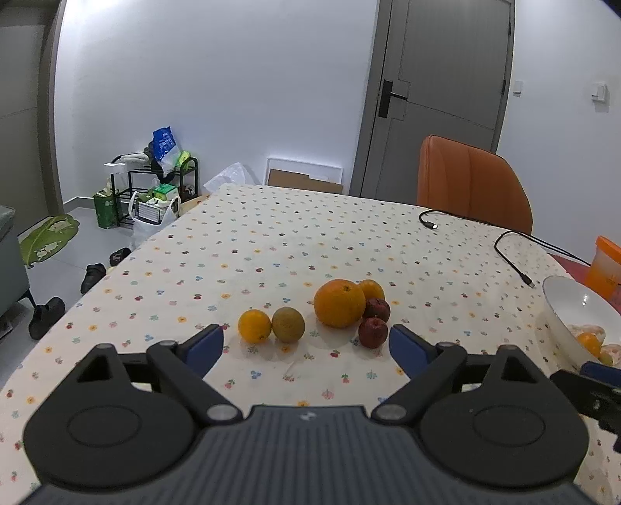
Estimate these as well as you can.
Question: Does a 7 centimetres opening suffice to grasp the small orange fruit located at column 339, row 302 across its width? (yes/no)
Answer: Yes.

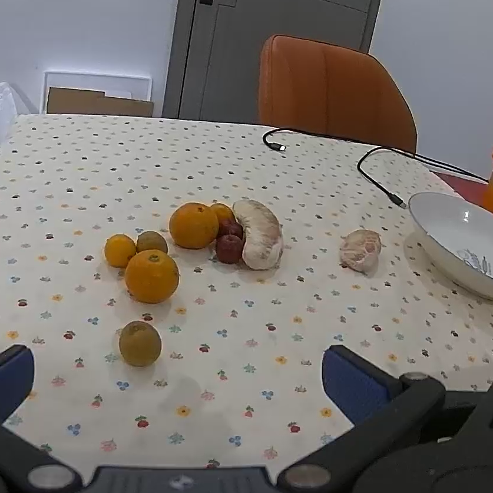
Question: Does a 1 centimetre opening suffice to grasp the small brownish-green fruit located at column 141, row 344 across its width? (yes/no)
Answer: No.

